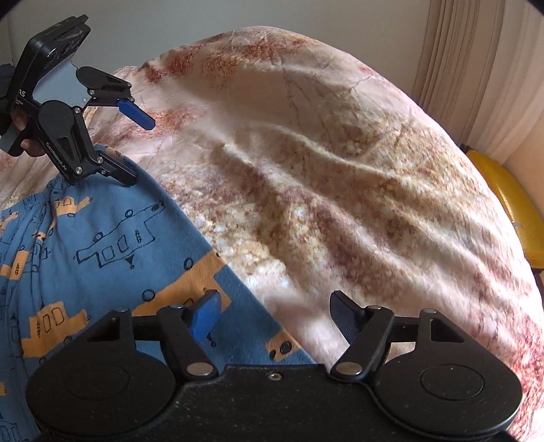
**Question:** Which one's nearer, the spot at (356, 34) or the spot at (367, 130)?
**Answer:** the spot at (367, 130)

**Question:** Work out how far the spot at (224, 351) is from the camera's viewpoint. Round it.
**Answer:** around 0.14m

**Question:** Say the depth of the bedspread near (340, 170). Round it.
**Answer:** around 0.21m

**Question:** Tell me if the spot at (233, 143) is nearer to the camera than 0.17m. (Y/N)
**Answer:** N

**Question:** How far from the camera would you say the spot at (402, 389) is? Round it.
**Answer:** around 0.04m

